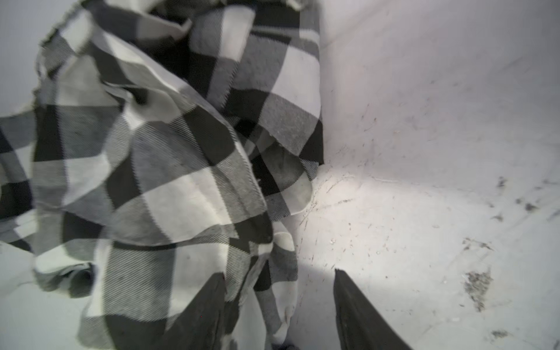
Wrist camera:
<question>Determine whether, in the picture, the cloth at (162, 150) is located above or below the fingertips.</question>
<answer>In the picture, the cloth at (162, 150) is above the fingertips.</answer>
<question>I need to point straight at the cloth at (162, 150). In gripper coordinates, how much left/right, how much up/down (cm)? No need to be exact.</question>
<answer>Shift 6cm left and 5cm up.</answer>
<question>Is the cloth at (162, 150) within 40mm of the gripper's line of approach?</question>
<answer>No</answer>
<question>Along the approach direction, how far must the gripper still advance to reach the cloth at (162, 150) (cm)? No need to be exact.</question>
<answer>Still 4cm.</answer>
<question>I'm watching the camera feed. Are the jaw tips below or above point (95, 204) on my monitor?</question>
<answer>In the shot, the jaw tips are below point (95, 204).</answer>
